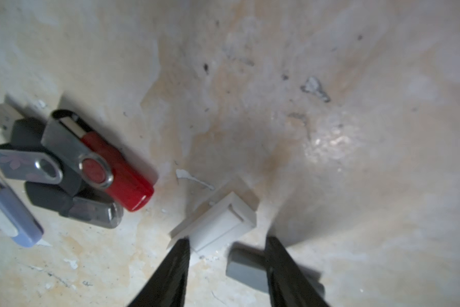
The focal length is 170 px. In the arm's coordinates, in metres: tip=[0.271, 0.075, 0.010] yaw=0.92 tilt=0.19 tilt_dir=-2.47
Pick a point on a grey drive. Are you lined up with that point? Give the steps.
Grey drive: pixel (247, 268)
Going straight down, the gripper lands at: (219, 248)
Offset right in the image: about 0.016 m
Offset up in the image: about -0.011 m
Image right, in the arm's axes = (cos(yaw), sin(yaw)) = (cos(0.92), sin(0.92)) = (0.606, 0.796)
Image up, in the arm's axes = (-sin(yaw), cos(yaw)) = (-0.796, 0.606)
Move = offset right * image right + offset up * image up = 0.016 * (0.606, 0.796) + (-0.011) * (-0.796, 0.606) = (0.018, 0.006) m
Target = tip + move = (0.271, 0.075) + (0.018, 0.006) = (0.289, 0.081) m
Length of the move = sqrt(0.018^2 + 0.006^2) = 0.019 m
Lined up (within 0.02 m)? 0.019 < 0.02, so yes
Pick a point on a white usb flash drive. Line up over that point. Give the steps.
White usb flash drive: pixel (215, 220)
Going straight down, the gripper lands at: (219, 248)
Offset right in the image: about -0.002 m
Offset up in the image: about 0.022 m
Image right, in the arm's axes = (cos(yaw), sin(yaw)) = (cos(0.92), sin(0.92)) = (0.606, 0.796)
Image up, in the arm's axes = (-sin(yaw), cos(yaw)) = (-0.796, 0.606)
Move = offset right * image right + offset up * image up = -0.002 * (0.606, 0.796) + 0.022 * (-0.796, 0.606) = (-0.019, 0.012) m
Target = tip + move = (0.271, 0.075) + (-0.019, 0.012) = (0.252, 0.087) m
Length of the move = sqrt((-0.019)^2 + 0.012^2) = 0.022 m
Lined up to begin with (within 0.02 m)? 0.022 >= 0.02, so no
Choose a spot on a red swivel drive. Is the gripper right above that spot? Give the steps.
Red swivel drive: pixel (117, 169)
Going straight down, the gripper lands at: (219, 248)
Offset right in the image: about -0.049 m
Offset up in the image: about 0.044 m
Image right, in the arm's axes = (cos(yaw), sin(yaw)) = (cos(0.92), sin(0.92)) = (0.606, 0.796)
Image up, in the arm's axes = (-sin(yaw), cos(yaw)) = (-0.796, 0.606)
Move = offset right * image right + offset up * image up = -0.049 * (0.606, 0.796) + 0.044 * (-0.796, 0.606) = (-0.065, -0.012) m
Target = tip + move = (0.271, 0.075) + (-0.065, -0.012) = (0.206, 0.063) m
Length of the move = sqrt((-0.065)^2 + (-0.012)^2) = 0.066 m
Lined up (within 0.02 m)? 0.066 >= 0.02, so no
